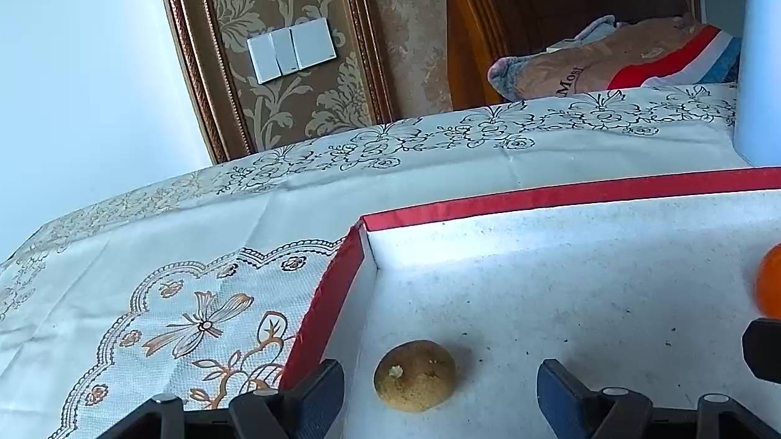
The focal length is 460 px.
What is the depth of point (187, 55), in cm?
64.4
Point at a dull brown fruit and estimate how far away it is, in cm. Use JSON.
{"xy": [415, 375], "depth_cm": 16.4}
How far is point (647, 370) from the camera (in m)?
0.173
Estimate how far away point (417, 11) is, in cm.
102.1
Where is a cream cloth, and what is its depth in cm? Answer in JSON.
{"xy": [156, 242], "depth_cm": 36.6}
